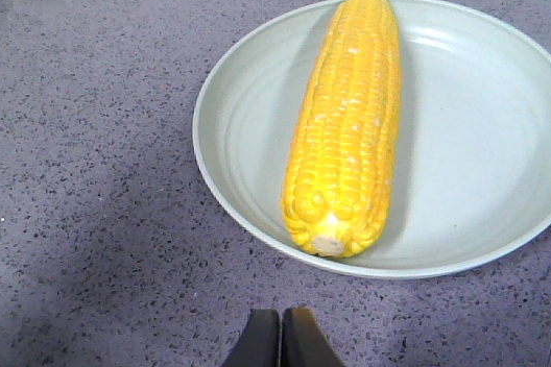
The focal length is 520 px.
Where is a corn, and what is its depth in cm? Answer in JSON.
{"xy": [336, 195], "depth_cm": 21.2}
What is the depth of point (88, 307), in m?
0.238
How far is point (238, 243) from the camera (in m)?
0.252
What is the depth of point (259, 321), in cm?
11.0
